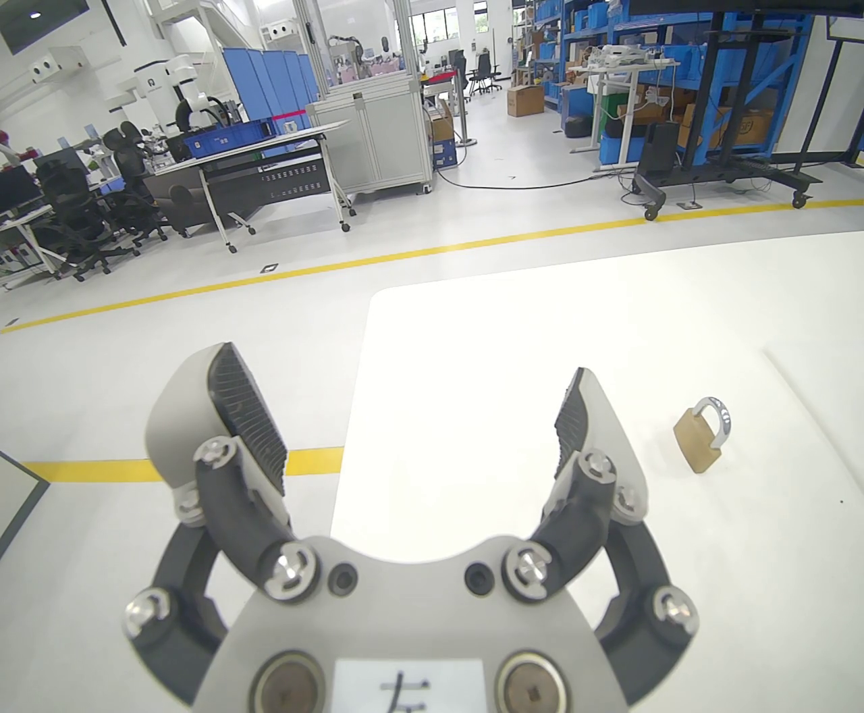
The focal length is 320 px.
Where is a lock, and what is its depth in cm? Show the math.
Position in the image: (703, 439)
Endpoints: (684, 413), (720, 449)
Span in pixels = √((720 - 684)² + (449 - 413)²) = 51 px
True span ≈ 3.9 cm
Depth = focal length × true span / span in pixels = 320 × 3.9 / 51 = 24.5 cm
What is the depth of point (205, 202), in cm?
315.6
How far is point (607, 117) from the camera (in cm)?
287.3
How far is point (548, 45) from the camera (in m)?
4.87
